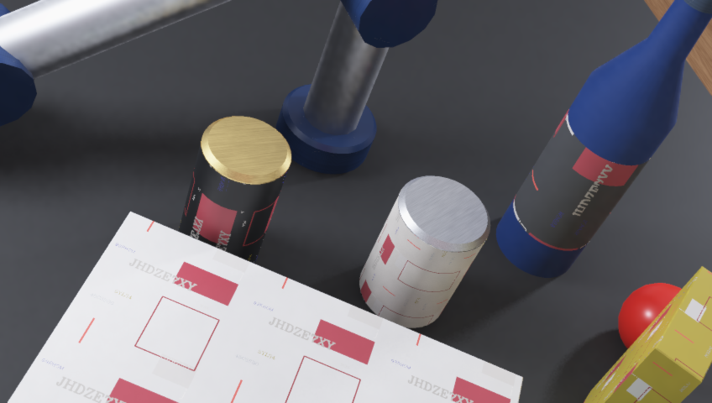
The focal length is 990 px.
the can located at (423, 251) distance from lens: 727 mm
the spot at pixel (282, 293) distance from lens: 720 mm
the spot at pixel (179, 180) distance from lens: 832 mm
the spot at pixel (408, 210) distance from lens: 731 mm
